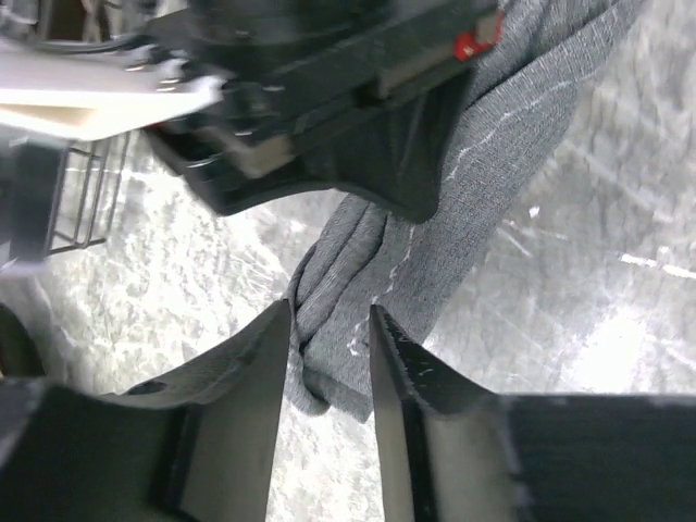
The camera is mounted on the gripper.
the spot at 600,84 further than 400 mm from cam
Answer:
No
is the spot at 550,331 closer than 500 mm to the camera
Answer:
Yes
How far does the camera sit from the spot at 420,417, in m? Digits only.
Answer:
0.055
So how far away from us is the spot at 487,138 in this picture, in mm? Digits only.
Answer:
194
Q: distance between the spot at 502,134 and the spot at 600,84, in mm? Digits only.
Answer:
63
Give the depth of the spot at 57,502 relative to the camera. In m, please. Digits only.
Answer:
0.038
